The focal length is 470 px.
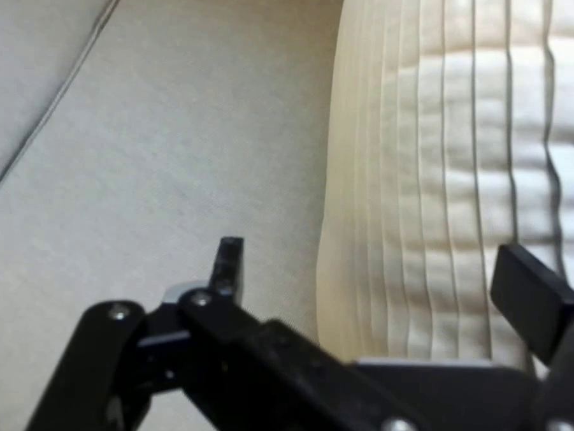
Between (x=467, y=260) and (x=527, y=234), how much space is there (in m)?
0.023

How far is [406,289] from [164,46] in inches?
13.98

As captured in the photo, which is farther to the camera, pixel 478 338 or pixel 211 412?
pixel 478 338

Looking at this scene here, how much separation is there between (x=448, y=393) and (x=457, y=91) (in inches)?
5.11

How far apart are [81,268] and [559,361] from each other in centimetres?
41.7

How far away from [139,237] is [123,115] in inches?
4.73

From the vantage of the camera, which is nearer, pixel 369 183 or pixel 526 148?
pixel 526 148

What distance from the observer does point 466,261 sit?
18.1cm

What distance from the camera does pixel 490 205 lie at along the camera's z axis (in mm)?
175

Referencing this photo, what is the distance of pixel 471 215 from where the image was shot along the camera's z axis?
180 mm

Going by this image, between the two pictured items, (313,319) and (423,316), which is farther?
(313,319)

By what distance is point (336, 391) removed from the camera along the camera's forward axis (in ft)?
0.255

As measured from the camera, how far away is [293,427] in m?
0.080

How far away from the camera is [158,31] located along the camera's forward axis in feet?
1.477

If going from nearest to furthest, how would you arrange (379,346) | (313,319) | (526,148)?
(526,148) → (379,346) → (313,319)

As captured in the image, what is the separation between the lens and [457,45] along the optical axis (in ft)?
0.612

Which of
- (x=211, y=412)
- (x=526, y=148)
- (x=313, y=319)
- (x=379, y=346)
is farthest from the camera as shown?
(x=313, y=319)

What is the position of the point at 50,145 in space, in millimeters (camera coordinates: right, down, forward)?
(-233, -69, 454)

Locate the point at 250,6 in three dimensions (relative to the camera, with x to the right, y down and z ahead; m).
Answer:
(-0.034, -0.196, 0.437)

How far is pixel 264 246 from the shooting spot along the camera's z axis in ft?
1.318

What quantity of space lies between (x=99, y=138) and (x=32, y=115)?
0.270 ft

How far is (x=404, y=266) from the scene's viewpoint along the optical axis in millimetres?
204

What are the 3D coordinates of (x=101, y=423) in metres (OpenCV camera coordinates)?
(-0.031, 0.035, 0.077)
